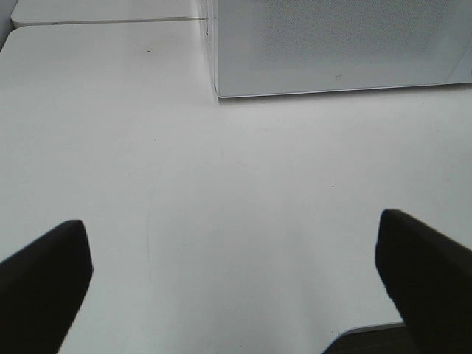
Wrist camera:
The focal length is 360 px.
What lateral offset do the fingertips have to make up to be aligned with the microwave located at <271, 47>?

5.3 centimeters to the right.

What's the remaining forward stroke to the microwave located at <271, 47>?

39.5 centimeters.

